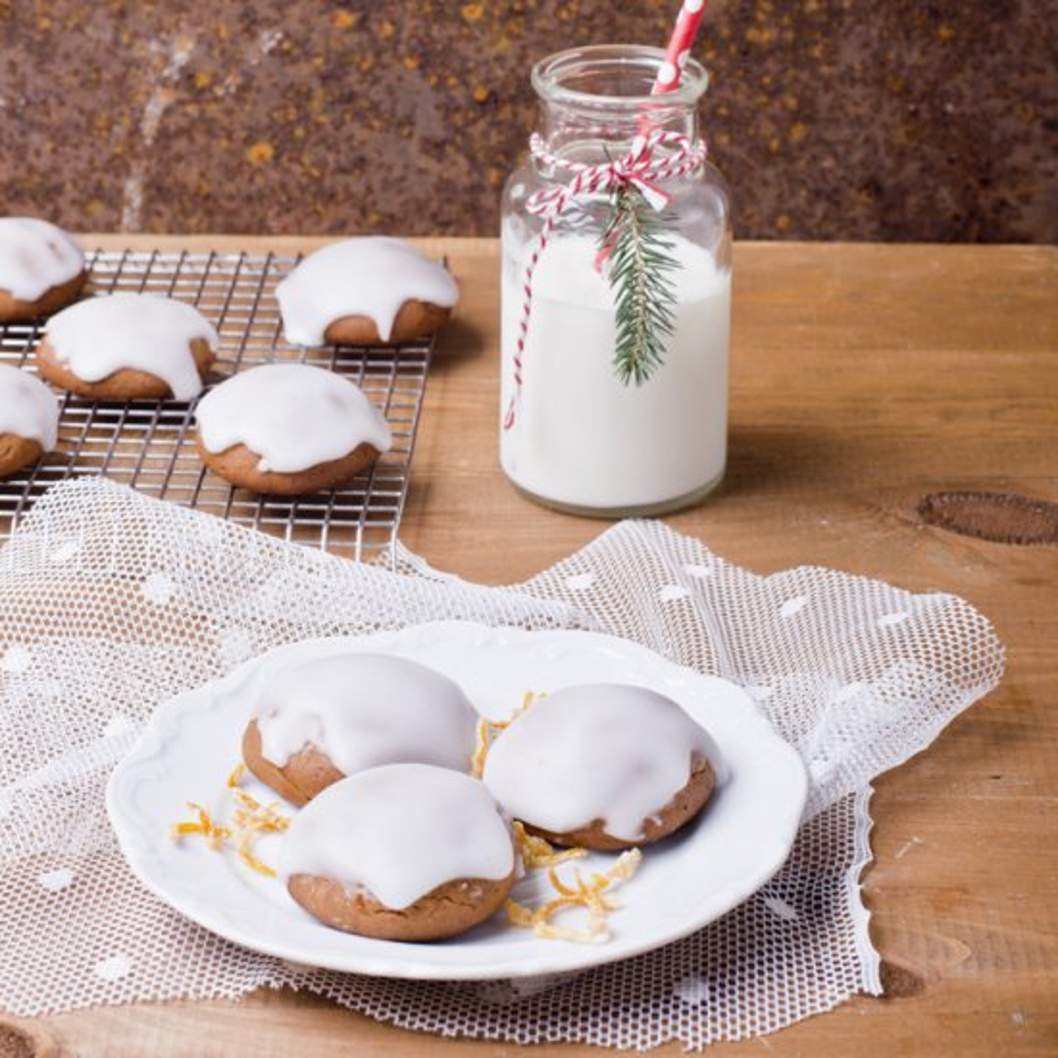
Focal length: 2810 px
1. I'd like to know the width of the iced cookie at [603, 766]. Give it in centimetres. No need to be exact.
Best guess: 6 centimeters.
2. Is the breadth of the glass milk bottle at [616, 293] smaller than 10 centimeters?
yes
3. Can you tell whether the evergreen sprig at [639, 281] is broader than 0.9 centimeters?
yes
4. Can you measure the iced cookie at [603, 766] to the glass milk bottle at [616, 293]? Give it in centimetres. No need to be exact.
They're about 24 centimeters apart.
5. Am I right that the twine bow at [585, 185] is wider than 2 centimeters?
yes
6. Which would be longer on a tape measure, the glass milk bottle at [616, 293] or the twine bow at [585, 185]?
the glass milk bottle
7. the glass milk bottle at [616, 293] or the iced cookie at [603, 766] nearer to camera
The iced cookie is closest.
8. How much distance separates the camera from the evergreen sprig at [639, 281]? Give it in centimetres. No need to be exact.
The camera is 95 centimeters from the evergreen sprig at [639, 281].
